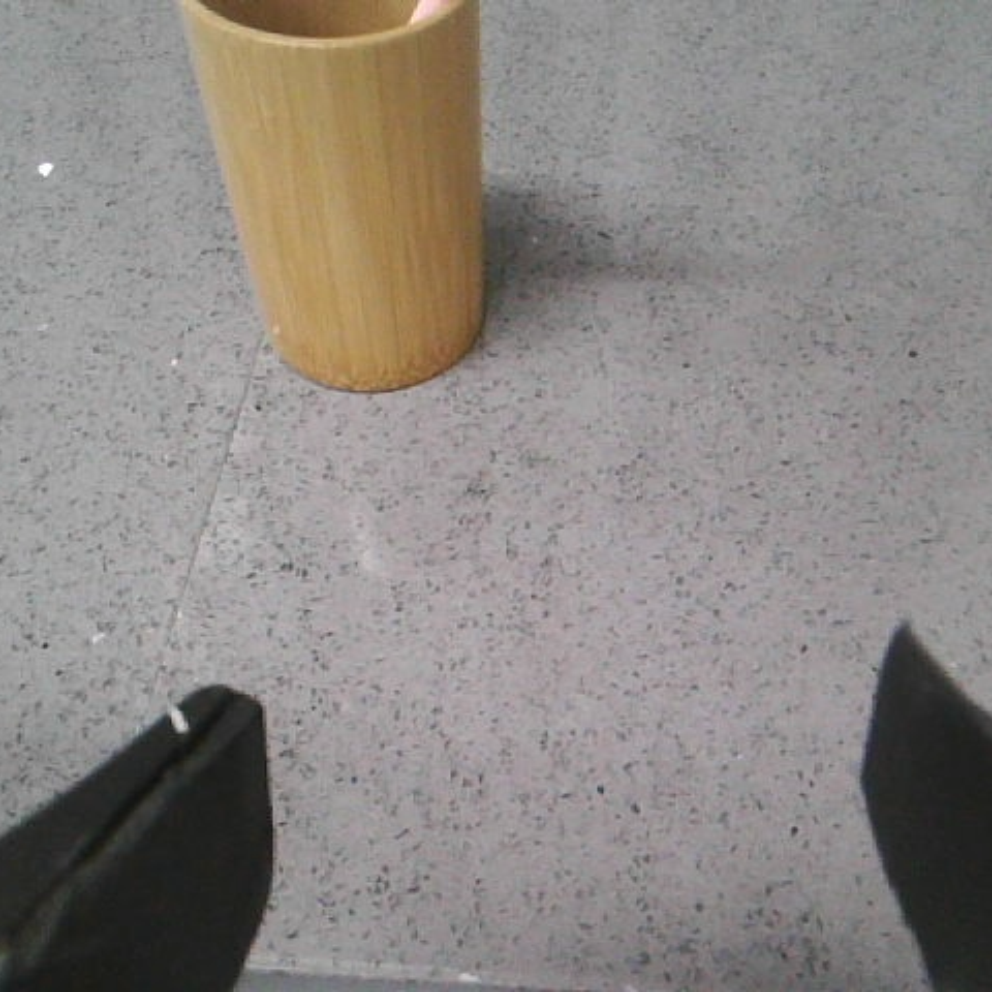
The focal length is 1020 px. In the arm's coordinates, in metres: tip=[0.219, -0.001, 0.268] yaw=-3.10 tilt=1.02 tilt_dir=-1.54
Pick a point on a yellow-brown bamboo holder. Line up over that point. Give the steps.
Yellow-brown bamboo holder: at (344, 104)
Spot straight below the gripper: below the picture
Gap right in the picture ~ -0.052 m
Gap up in the picture ~ 0.190 m
Picture right, in the arm's axes = (cos(yaw), sin(yaw)) = (cos(-3.10), sin(-3.10)) = (-0.999, -0.042)
Picture up, in the arm's axes = (-sin(yaw), cos(yaw)) = (0.042, -0.999)
Move = gap right * picture right + gap up * picture up = -0.052 * (-0.999, -0.042) + 0.190 * (0.042, -0.999) = (0.060, -0.188) m
Target = tip + move = (0.219, -0.001) + (0.060, -0.188) = (0.279, -0.189) m
Distance to move = sqrt(0.060**2 + (-0.188)**2) = 0.197 m
Lined up before the move (within 0.02 m)? 0.197 >= 0.02, so no
